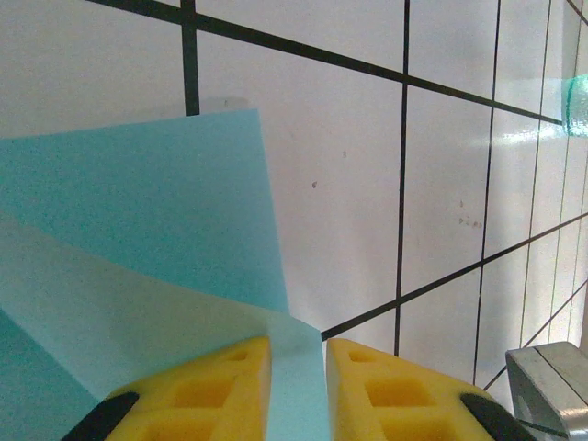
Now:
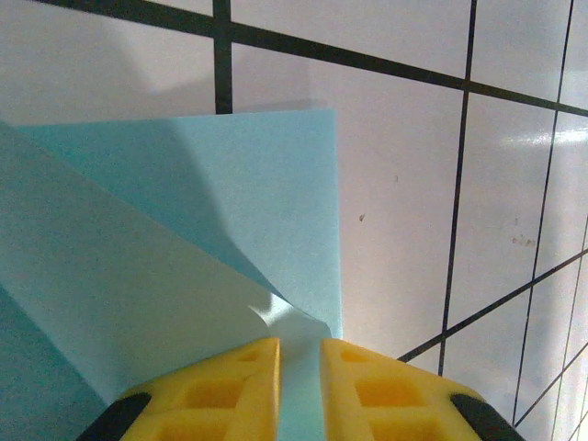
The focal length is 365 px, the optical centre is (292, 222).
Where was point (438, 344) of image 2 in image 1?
[393, 309]
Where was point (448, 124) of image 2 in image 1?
[390, 110]
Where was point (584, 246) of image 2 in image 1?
[531, 234]
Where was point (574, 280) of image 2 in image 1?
[524, 264]
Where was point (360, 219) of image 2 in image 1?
[313, 185]
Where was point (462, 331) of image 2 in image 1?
[416, 299]
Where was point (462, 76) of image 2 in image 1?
[400, 70]
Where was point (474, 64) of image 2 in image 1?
[411, 60]
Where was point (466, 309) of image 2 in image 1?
[418, 279]
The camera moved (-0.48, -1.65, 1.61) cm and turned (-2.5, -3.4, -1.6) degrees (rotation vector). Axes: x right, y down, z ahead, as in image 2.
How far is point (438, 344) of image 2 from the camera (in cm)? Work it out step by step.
Match in image 1: (393, 309)
Lens distortion: small
With the camera's turn undone = (393, 309) rotated by (2.5, 3.4, 1.6) degrees = (413, 297)
Parallax in y = 297 - 344 = -47 px
Pixels from centre = 297 - 222 = 75 px
Depth = (focal length × move down - pixels from centre × move ahead) / parallax = (365 × (-1.65) - 75 × 1.61) / (-47) = (-602.25 - 120.75) / (-47) = -723 / (-47) = 15.4 cm
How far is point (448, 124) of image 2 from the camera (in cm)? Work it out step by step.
Match in image 1: (390, 110)
Lens distortion: small
With the camera's turn undone = (390, 110) rotated by (2.5, 3.4, 1.6) degrees = (419, 93)
Parallax in y = 93 - 124 = -31 px
Pixels from centre = 93 - 222 = -129 px
Depth = (focal length × move down - pixels from centre × move ahead) / parallax = (365 × (-1.65) - (-129) × 1.61) / (-31) = (-602.25 - (-207.69)) / (-31) = -394.56 / (-31) = 12.7 cm
